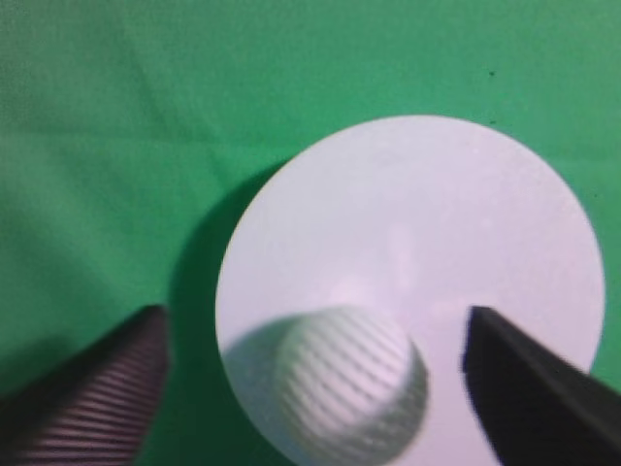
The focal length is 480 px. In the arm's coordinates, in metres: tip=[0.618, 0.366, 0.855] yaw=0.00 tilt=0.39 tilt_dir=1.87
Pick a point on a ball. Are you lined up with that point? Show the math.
Ball: pixel (351, 383)
Going straight down, the gripper lands at: (319, 342)
Offset right in the image ~ 0.009 m
Offset up in the image ~ -0.005 m
Image right, in the arm's axes = (cos(yaw), sin(yaw)) = (cos(0.00), sin(0.00)) = (1.000, 0.000)
Image up, in the arm's axes = (-sin(yaw), cos(yaw)) = (0.000, 1.000)
Move = offset right * image right + offset up * image up = 0.009 * (1.000, 0.000) + (-0.005) * (0.000, 1.000) = (0.009, -0.005) m
Goal = tip + move = (0.618, 0.366) + (0.009, -0.005) = (0.627, 0.361) m
Distance to move = sqrt(0.009**2 + (-0.005)**2) = 0.010 m
Lined up (within 0.02 m)? 0.010 < 0.02, so yes
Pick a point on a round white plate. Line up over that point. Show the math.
Round white plate: pixel (456, 223)
Going straight down, the gripper lands at: (319, 342)
Offset right in the image ~ 0.039 m
Offset up in the image ~ 0.030 m
Image right, in the arm's axes = (cos(yaw), sin(yaw)) = (cos(0.00), sin(0.00)) = (1.000, 0.000)
Image up, in the arm's axes = (-sin(yaw), cos(yaw)) = (0.000, 1.000)
Move = offset right * image right + offset up * image up = 0.039 * (1.000, 0.000) + 0.030 * (0.000, 1.000) = (0.039, 0.030) m
Goal = tip + move = (0.618, 0.366) + (0.039, 0.030) = (0.657, 0.396) m
Distance to move = sqrt(0.039**2 + 0.030**2) = 0.049 m
Already lined up (within 0.02 m)? 0.049 >= 0.02, so no
